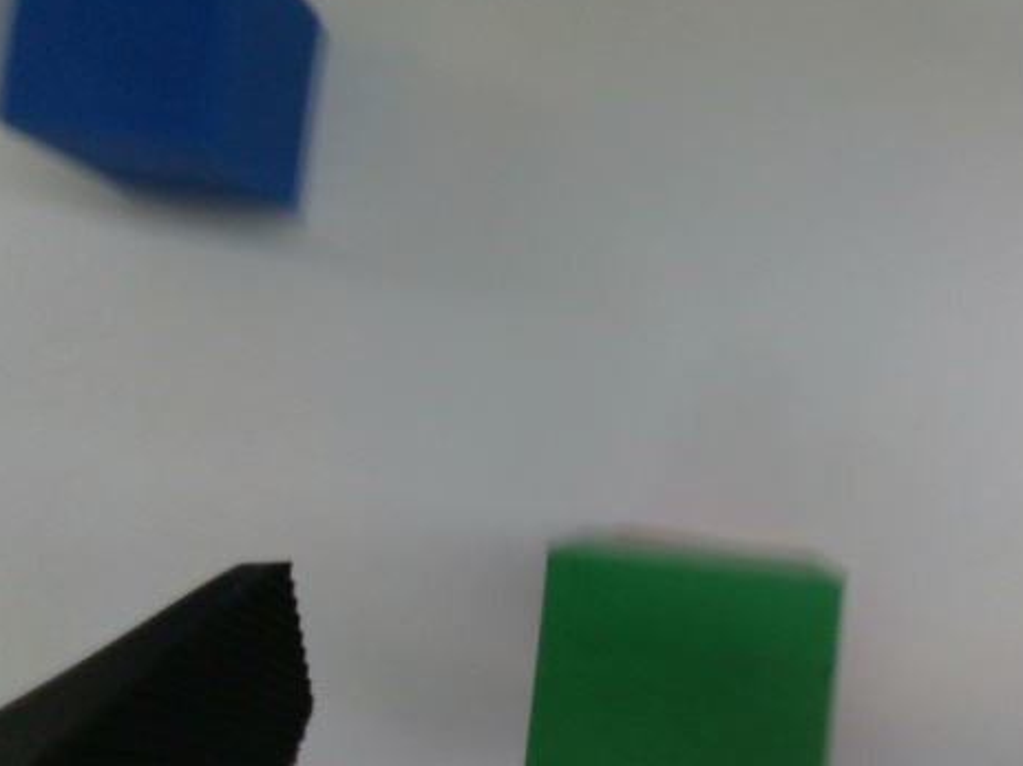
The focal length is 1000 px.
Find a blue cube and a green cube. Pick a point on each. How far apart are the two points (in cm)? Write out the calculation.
Blue cube: pixel (162, 58), depth ~ 20.3 cm
Green cube: pixel (688, 645), depth ~ 16.3 cm
Difference across the image ~ 15.1 cm
Depth difference = 20.3 - 16.3 = 4.0 cm
Distance = sqrt(difference across the image**2 + depth difference**2) = sqrt(15.1**2 + 4.0**2) = 15.6 cm
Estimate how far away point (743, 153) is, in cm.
25.3
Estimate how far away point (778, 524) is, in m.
0.247
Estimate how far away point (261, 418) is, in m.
0.250
